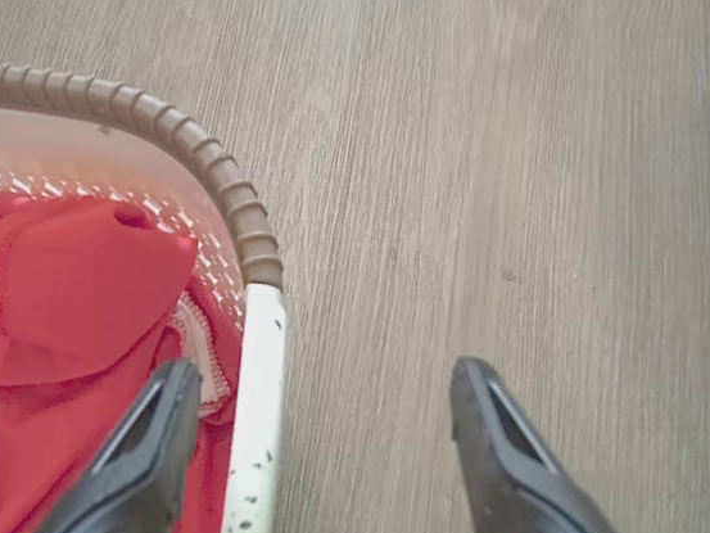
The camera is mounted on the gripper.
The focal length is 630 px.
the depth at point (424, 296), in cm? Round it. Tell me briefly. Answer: 31cm or so.
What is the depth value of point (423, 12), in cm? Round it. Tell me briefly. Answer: I'd estimate 37cm.
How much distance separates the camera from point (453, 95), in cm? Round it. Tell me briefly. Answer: Around 35cm.
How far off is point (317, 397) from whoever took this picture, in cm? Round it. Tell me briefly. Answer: Its depth is about 30cm.
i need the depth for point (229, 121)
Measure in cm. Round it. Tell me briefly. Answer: Somewhere near 35cm.
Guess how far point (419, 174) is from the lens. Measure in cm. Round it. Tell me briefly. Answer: About 34cm from the camera.
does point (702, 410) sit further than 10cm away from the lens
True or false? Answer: true
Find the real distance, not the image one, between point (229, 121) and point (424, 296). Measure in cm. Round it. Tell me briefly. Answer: Estimated: 14cm.
